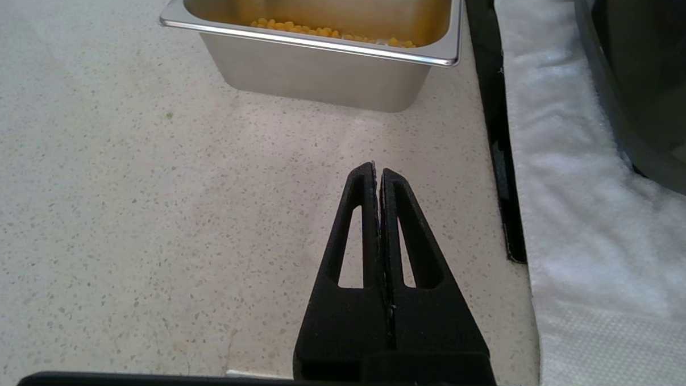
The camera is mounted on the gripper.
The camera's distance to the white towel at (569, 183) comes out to 338mm.
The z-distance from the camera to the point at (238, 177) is 338mm.
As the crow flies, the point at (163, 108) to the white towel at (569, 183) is 402mm.
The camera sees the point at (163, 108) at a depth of 378mm.
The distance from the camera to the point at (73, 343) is 261mm.
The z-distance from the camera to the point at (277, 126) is 373mm.
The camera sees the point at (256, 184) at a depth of 335mm.
